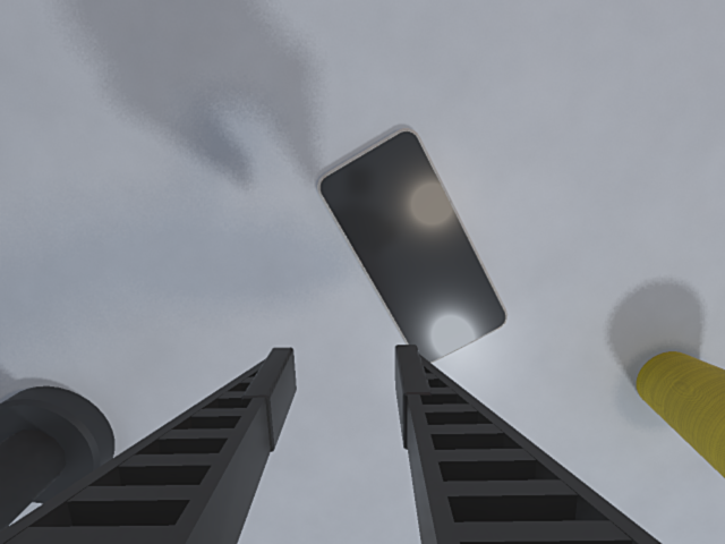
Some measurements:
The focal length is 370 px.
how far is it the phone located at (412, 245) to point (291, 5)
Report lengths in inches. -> 6.4
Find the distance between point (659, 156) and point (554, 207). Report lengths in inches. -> 2.9
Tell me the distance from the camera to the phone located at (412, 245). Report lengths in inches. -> 9.6
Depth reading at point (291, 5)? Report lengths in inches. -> 8.6
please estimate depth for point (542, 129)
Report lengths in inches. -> 9.3
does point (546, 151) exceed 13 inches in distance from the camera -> Nope.
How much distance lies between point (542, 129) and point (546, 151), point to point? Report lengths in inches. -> 0.5
